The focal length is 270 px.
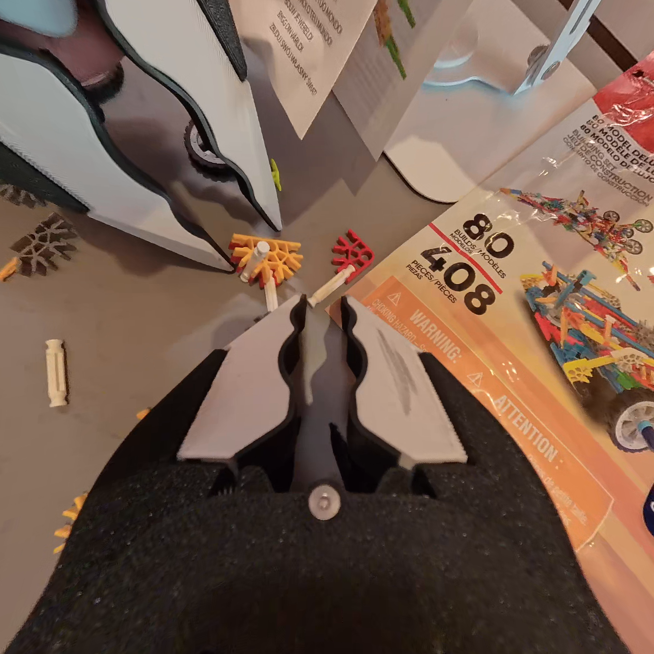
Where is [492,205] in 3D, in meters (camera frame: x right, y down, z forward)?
(0.104, -0.076, 0.172)

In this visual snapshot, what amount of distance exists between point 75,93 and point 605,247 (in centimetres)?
26.2

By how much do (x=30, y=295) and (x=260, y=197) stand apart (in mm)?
135

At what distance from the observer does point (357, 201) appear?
172 millimetres

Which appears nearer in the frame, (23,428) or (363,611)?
(363,611)

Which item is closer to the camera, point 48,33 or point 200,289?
point 48,33

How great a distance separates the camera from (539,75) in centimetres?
17.5

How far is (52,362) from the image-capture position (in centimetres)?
13.4

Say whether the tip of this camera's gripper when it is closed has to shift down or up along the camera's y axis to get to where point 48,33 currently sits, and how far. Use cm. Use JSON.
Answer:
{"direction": "up", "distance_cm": 7.6}

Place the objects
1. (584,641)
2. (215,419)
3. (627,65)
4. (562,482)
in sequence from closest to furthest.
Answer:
(584,641) → (215,419) → (562,482) → (627,65)

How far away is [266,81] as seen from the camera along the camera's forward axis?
7.40 inches

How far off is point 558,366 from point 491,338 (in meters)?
0.039

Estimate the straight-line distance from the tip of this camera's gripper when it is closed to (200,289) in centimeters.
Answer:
7.2

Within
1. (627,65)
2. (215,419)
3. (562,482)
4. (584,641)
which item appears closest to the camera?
(584,641)

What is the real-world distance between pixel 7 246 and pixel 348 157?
0.664 ft

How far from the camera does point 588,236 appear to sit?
0.171 m

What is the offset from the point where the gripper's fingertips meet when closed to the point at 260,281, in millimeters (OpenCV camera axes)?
(-37, -10, 0)

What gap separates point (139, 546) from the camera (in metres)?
0.045

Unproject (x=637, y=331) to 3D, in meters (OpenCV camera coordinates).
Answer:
(0.177, 0.003, 0.157)

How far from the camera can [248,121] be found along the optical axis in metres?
0.108

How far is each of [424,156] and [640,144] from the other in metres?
0.152

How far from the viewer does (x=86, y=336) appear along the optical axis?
14.3cm

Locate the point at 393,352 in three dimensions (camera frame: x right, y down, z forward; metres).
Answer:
(0.023, 0.009, 0.095)

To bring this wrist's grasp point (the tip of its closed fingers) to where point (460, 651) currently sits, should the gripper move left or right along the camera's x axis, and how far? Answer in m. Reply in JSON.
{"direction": "right", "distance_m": 0.017}

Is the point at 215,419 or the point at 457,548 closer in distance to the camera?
the point at 457,548

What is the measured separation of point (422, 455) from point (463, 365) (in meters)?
0.089

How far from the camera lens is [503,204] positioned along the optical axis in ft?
0.567
